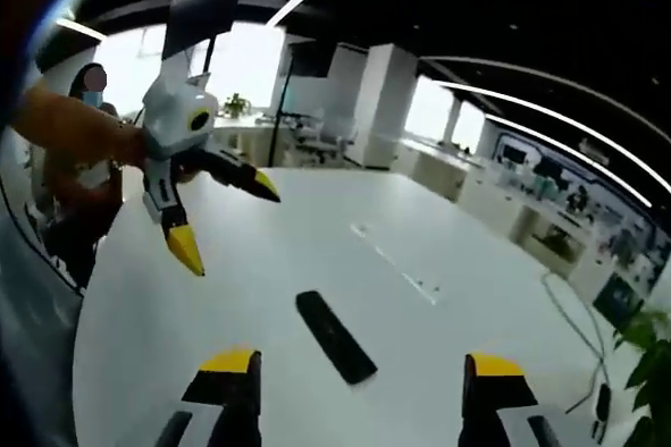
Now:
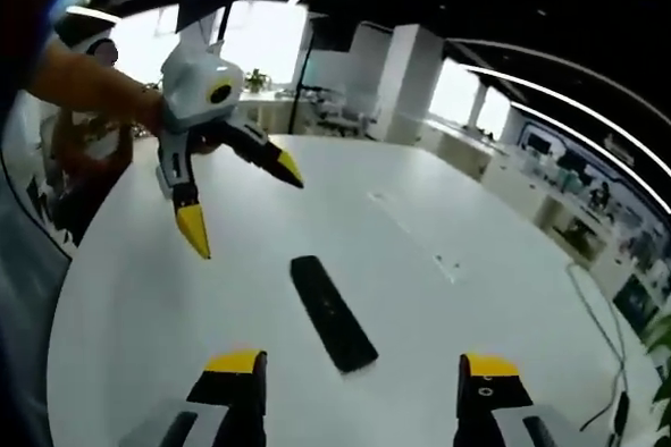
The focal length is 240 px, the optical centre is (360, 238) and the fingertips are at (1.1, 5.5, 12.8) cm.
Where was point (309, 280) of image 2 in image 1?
[313, 312]
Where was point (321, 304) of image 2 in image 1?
[327, 331]
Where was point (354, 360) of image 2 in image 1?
[358, 374]
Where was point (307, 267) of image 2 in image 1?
[310, 300]
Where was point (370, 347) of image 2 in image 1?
[369, 363]
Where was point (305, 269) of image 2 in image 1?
[309, 302]
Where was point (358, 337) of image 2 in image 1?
[359, 356]
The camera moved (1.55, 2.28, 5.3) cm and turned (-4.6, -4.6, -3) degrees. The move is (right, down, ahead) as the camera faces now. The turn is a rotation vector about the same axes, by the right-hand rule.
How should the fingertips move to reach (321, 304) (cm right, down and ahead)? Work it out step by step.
Match in image 1: (327, 331)
Lens distortion: too large to triangulate
Estimated depth ~ 24.2 cm
Right of the camera ~ -4.0 cm
Down from the camera ~ 6.9 cm
Offset = (right, down, depth) - fingertips = (-4.0, 6.9, 24.2) - (1.1, 5.5, 12.8) = (-5.1, 1.4, 11.4) cm
Between the fingers? no
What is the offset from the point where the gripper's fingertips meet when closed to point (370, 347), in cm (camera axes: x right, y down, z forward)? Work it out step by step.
Match in image 1: (369, 363)
Lens distortion: too large to triangulate
Estimated depth ~ 21.3 cm
Right of the camera ~ 1.0 cm
Down from the camera ~ 10.5 cm
Offset = (right, down, depth) - fingertips = (1.0, 10.5, 21.3) - (1.1, 5.5, 12.8) = (-0.1, 5.0, 8.5) cm
Between the fingers? no
